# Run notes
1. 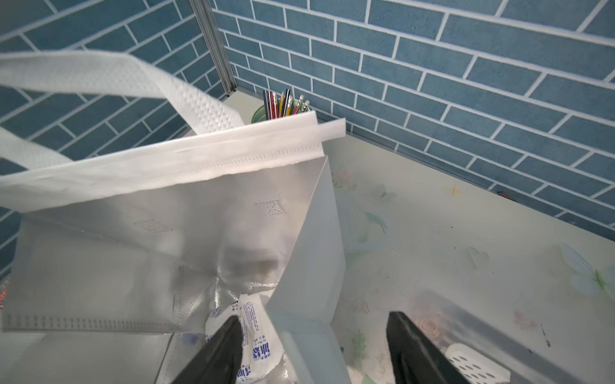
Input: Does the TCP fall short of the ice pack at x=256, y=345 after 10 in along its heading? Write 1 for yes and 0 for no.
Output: 0
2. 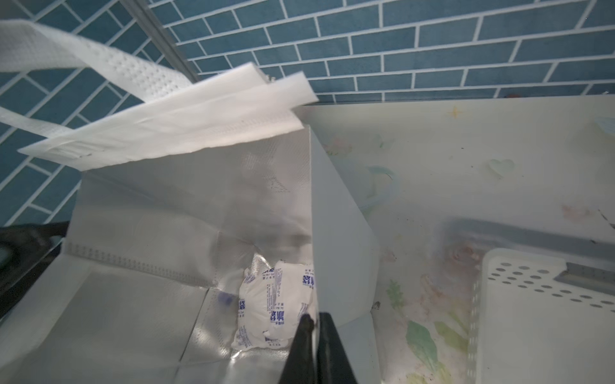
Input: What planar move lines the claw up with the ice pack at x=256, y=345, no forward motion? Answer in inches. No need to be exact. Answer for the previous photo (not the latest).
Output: left: 3 and down: 9
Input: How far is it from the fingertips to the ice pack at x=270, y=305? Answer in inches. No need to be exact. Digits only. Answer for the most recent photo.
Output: 10
